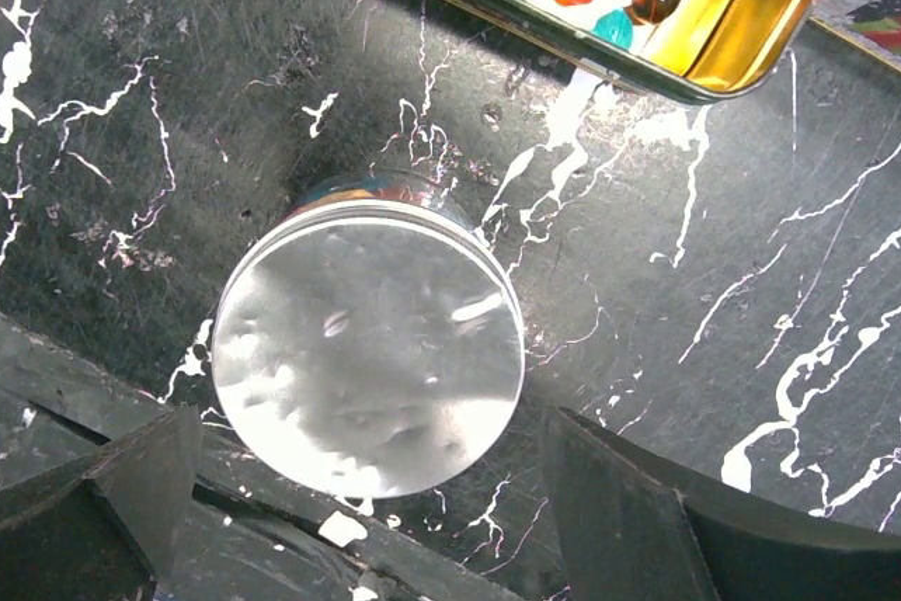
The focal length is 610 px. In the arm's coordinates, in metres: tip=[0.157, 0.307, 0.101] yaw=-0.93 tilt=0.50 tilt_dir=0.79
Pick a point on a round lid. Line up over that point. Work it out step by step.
Round lid: pixel (369, 341)
Where the gripper would land: (374, 388)
Gap right in the picture ~ -0.001 m
Gap up in the picture ~ 0.013 m
Picture right, in the arm's axes = (cos(yaw), sin(yaw)) = (cos(-0.93), sin(-0.93)) = (0.598, -0.802)
Picture up, in the arm's axes = (-sin(yaw), cos(yaw)) = (0.802, 0.598)
Move = gap right * picture right + gap up * picture up = -0.001 * (0.598, -0.802) + 0.013 * (0.802, 0.598) = (0.010, 0.009) m
Goal = tip + move = (0.157, 0.307) + (0.010, 0.009) = (0.167, 0.316) m
Length of the move = sqrt(0.010**2 + 0.009**2) = 0.013 m
Already lined up (within 0.02 m)? 0.013 < 0.02, so yes
